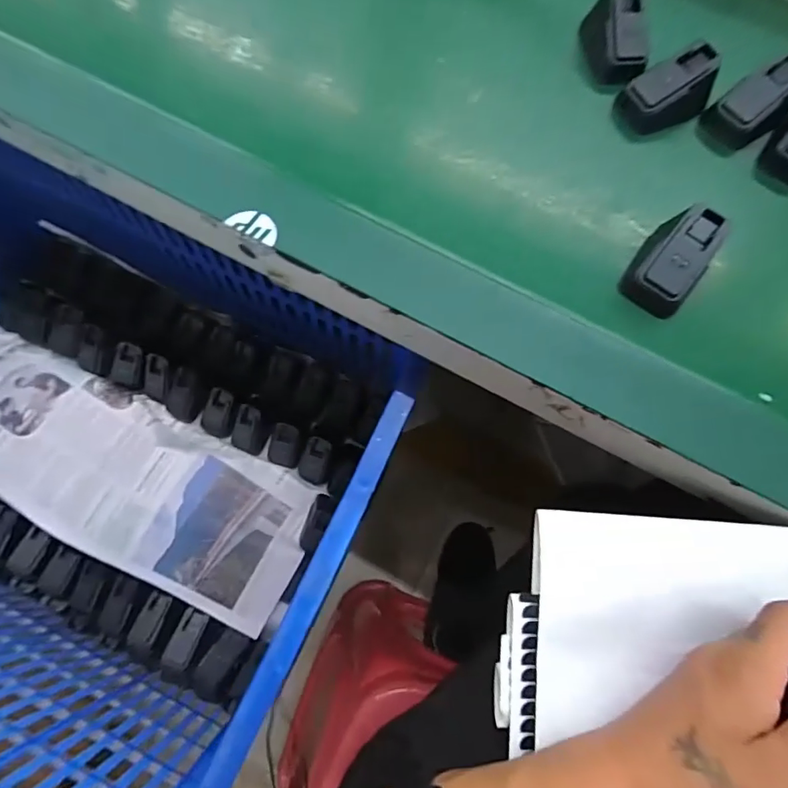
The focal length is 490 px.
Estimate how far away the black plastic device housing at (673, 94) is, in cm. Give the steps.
Opposite edges: (615, 112), (720, 59)
Physical span ≈ 9.4 cm
Span in the image = √((720 - 615)² + (112 - 59)²) = 118 px
Distance = focal length · physical span / span in the image = 490 · 9.4 / 118 = 39.0 cm
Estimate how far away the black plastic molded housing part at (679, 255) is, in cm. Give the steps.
Opposite edges: (708, 207), (640, 308)
Physical span ≈ 8.3 cm
Span in the image = √((708 - 640)² + (308 - 207)²) = 122 px
Distance = focal length · physical span / span in the image = 490 · 8.3 / 122 = 33.3 cm
